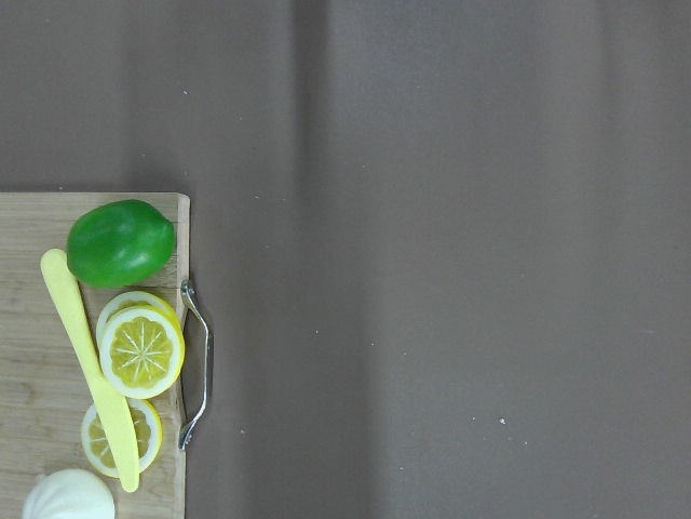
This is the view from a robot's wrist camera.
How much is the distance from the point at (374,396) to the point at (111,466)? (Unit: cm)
Around 18.5 cm.
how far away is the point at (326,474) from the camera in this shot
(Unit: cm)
I'd estimate 34.3 cm.
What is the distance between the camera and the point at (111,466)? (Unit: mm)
Roughly 340 mm from the viewpoint.
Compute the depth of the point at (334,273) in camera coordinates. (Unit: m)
Close to 0.342 m.
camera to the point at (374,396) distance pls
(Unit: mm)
I'd estimate 339 mm.
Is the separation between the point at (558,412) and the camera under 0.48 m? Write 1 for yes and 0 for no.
1
